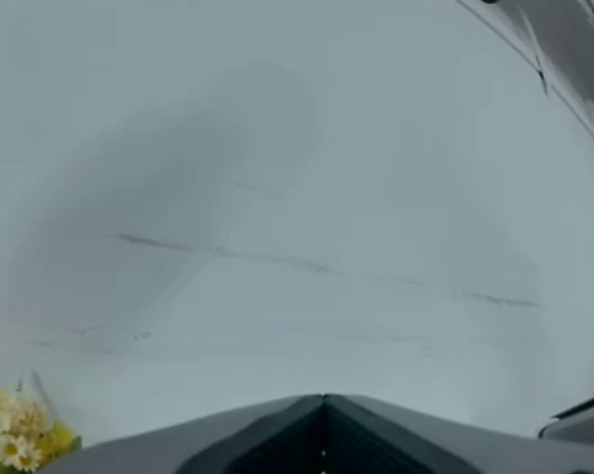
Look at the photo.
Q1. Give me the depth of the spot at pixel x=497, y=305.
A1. 540 millimetres

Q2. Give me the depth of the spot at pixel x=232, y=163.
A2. 413 millimetres

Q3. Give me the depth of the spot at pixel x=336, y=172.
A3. 464 millimetres

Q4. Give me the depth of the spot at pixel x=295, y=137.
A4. 451 millimetres

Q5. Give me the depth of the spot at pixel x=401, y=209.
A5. 492 millimetres

